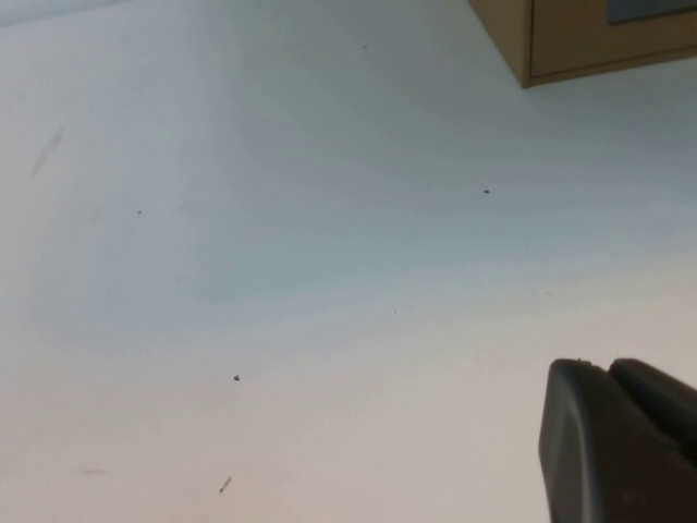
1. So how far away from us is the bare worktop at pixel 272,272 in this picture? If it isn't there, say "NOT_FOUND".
12.0 inches.
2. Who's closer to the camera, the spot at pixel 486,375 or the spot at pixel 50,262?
The spot at pixel 486,375.
